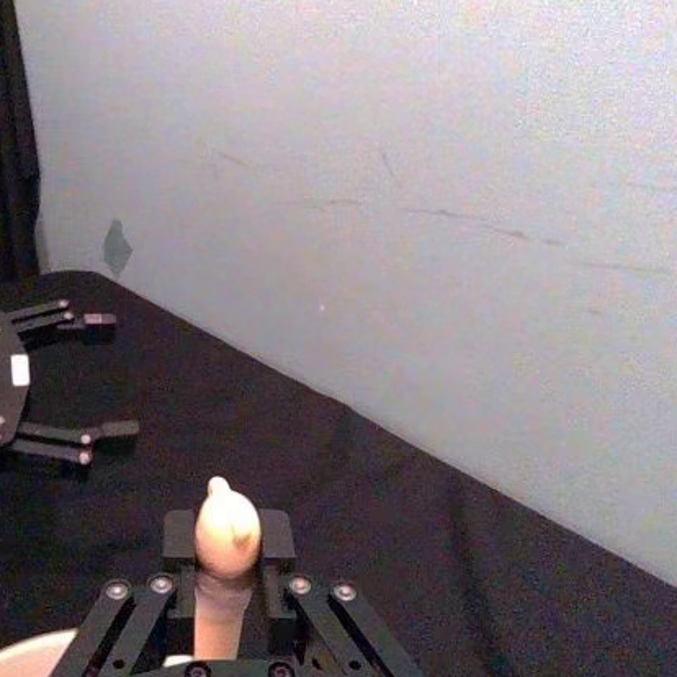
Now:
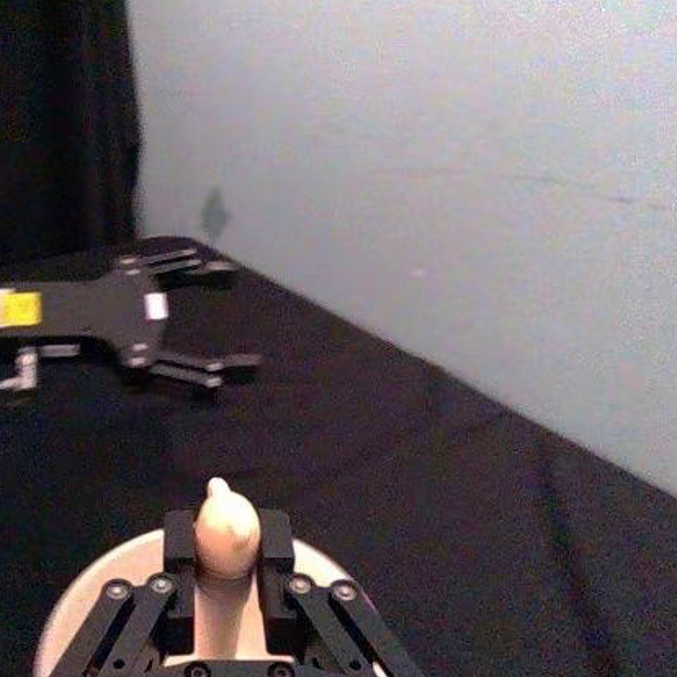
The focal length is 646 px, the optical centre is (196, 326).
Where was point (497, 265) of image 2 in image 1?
[397, 300]
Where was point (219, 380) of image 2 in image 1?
[90, 455]
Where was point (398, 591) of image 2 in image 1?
hidden
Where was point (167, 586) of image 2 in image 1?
on the gripper
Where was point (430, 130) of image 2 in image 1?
[324, 161]
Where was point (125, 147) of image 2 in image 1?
[21, 177]
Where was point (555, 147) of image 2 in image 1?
[446, 180]
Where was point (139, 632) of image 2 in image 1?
on the gripper
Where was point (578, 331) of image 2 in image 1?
[478, 366]
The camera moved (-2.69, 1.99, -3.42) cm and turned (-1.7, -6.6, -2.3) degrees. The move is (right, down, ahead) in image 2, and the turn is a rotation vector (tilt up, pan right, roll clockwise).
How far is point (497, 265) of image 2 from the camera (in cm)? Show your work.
In image 1: (397, 300)
Lens distortion: small
With the camera's turn undone = (397, 300) rotated by (1.7, 6.6, 2.3) degrees = (484, 289)
Disparity in y = 289 − 265 = 24 px
Pixels from centre = 289 − 326 = -37 px
Depth = (focal length × move down − pixels from centre × move ahead) / disparity = (646 × 1.99 − (-37) × (-3.42)) / 24 = (1285.54 − 126.54) / 24 = 1159 / 24 = 48.3 cm
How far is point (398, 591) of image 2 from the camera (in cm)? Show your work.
In image 1: hidden, so can't triangulate
Depth ≈ 34.6 cm
